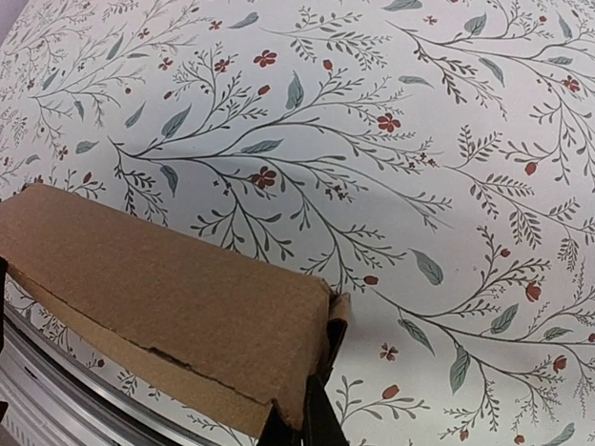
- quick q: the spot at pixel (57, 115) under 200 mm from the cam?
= Nope
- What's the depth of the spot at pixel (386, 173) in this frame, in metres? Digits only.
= 0.193
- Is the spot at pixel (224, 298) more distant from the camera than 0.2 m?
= Nope
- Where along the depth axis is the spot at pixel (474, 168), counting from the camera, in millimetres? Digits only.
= 183
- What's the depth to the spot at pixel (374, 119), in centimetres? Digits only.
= 20.0
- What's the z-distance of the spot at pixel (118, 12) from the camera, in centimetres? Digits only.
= 27.6
